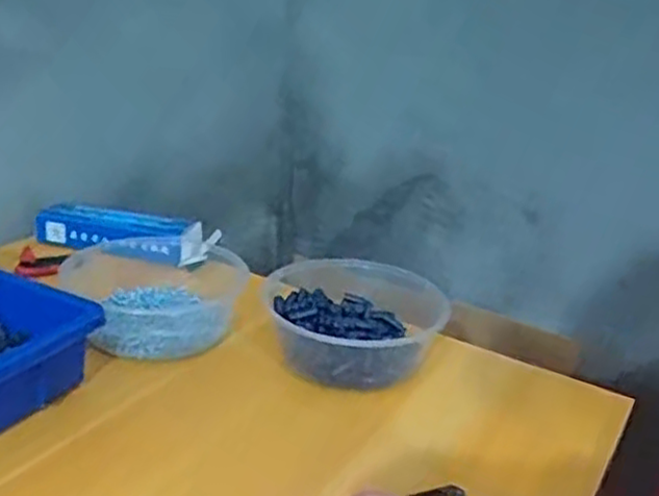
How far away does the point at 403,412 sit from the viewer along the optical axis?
21.95 inches

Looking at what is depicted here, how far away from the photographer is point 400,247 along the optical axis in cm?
116.9

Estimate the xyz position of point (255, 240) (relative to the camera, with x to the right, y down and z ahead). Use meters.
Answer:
(-0.116, -0.012, 1.184)

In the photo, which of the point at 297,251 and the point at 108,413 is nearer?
the point at 108,413

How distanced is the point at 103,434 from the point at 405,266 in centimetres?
75.6

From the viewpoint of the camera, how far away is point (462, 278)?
116.7 cm

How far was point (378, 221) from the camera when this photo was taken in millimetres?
1164

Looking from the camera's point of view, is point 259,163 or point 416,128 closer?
point 416,128

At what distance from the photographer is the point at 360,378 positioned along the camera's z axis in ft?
1.81

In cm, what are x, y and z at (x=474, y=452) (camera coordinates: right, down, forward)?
(10.2, 14.4, 52.7)

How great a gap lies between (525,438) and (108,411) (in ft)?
0.97

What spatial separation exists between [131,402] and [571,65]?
0.44 m

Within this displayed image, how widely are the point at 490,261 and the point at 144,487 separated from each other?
2.502 ft

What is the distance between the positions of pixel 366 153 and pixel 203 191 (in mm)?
251

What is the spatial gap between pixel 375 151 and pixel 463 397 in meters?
0.54

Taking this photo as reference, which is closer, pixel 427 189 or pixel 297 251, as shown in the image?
pixel 427 189

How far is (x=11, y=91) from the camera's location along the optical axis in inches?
36.70

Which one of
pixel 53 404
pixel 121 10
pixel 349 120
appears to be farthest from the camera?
pixel 349 120

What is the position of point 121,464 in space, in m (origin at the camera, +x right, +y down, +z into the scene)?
(-0.128, 0.133, 0.463)

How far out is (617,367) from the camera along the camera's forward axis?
1021 mm

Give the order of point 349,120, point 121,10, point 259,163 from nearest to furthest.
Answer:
1. point 121,10
2. point 349,120
3. point 259,163

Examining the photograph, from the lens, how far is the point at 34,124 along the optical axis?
0.98 meters

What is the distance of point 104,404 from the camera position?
1.710ft
